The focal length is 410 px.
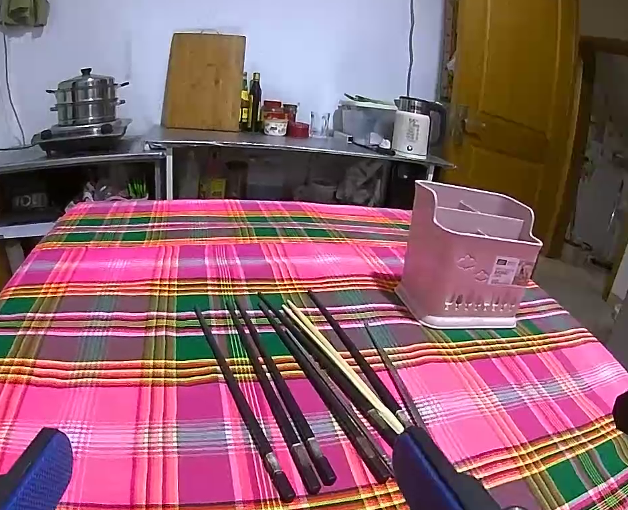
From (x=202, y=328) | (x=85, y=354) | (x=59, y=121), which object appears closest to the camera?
(x=85, y=354)

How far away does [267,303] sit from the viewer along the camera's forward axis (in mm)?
434

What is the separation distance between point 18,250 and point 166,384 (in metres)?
1.491

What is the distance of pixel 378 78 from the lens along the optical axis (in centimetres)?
188.0

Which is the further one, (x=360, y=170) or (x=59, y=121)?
(x=360, y=170)

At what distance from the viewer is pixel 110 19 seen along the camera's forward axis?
142.5 centimetres

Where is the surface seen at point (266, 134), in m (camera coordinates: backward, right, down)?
(-1.693, -0.185, -0.518)

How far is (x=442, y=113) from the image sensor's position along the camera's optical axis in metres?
1.552

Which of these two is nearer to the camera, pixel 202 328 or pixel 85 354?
pixel 85 354

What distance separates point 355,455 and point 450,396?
0.118 m

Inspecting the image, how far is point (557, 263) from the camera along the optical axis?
3141 millimetres

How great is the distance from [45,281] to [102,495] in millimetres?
314

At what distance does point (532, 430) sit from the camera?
1.004 feet

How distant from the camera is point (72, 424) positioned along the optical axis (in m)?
0.238

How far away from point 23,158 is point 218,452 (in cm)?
143.9

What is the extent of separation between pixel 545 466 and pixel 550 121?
2076 mm

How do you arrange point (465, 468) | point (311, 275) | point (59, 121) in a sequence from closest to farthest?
point (465, 468) < point (311, 275) < point (59, 121)

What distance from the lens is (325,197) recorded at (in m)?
1.876

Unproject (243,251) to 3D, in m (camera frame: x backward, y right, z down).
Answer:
(-0.553, -0.096, -0.005)

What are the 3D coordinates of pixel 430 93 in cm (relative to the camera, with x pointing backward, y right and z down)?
(-198.4, 63.1, -84.6)

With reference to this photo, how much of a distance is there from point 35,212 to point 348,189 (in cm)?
132.1

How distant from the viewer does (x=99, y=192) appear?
1310 millimetres

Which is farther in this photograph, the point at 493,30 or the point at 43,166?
the point at 493,30
